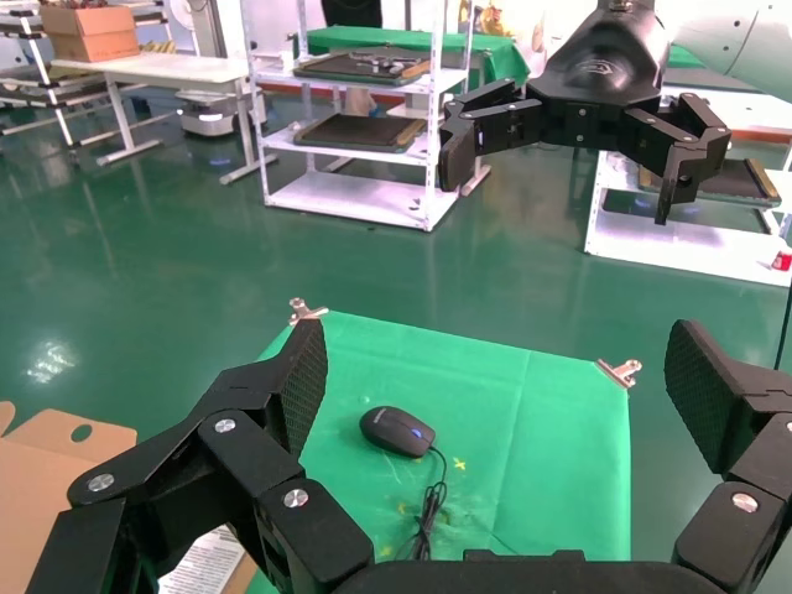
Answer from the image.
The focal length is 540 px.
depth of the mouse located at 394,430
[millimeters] 707 mm
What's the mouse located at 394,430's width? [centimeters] 5 cm
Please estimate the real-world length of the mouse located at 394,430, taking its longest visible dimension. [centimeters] 10 cm
